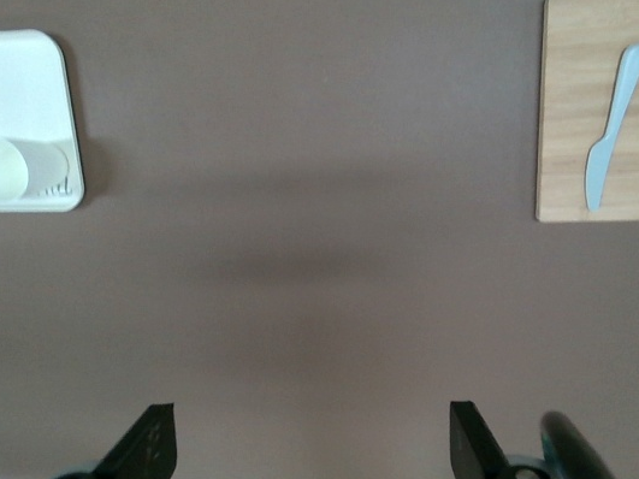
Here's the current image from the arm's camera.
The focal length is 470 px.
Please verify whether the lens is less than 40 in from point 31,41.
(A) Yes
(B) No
(A)
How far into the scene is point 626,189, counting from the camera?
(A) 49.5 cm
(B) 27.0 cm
(A)
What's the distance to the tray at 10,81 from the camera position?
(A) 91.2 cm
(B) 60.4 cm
(B)
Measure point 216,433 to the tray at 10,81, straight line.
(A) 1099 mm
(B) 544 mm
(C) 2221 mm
(B)
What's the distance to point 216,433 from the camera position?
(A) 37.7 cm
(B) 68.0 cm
(B)
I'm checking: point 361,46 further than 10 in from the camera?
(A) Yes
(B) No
(A)
